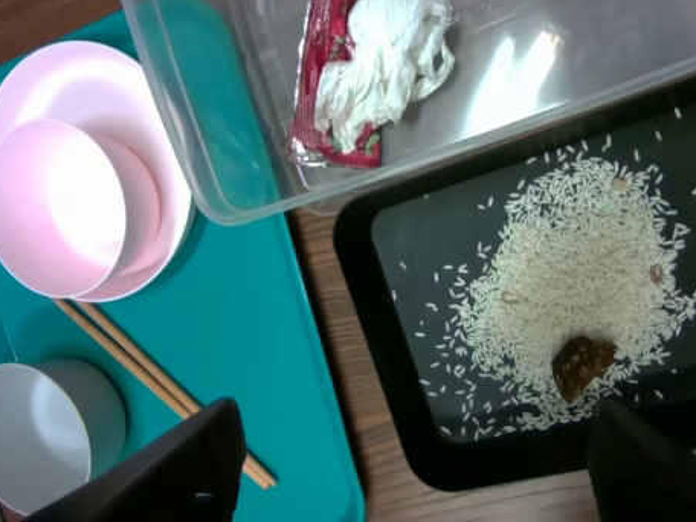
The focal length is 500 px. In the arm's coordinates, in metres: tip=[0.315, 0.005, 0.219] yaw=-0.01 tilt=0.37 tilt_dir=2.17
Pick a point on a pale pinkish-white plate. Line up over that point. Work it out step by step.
Pale pinkish-white plate: pixel (77, 81)
Where the gripper would land: (492, 255)
Error right in the picture: about -0.309 m
Error up in the picture: about 0.119 m
Picture right, in the arm's axes = (cos(yaw), sin(yaw)) = (cos(-0.01), sin(-0.01)) = (1.000, -0.010)
Picture up, in the arm's axes = (-sin(yaw), cos(yaw)) = (0.010, 1.000)
Move = error right * picture right + error up * picture up = -0.309 * (1.000, -0.010) + 0.119 * (0.010, 1.000) = (-0.308, 0.122) m
Goal = tip + move = (0.315, 0.005) + (-0.308, 0.122) = (0.007, 0.127) m
Length of the move = sqrt((-0.308)^2 + 0.122^2) = 0.331 m
Already lined up (within 0.02 m)? 0.331 >= 0.02, so no
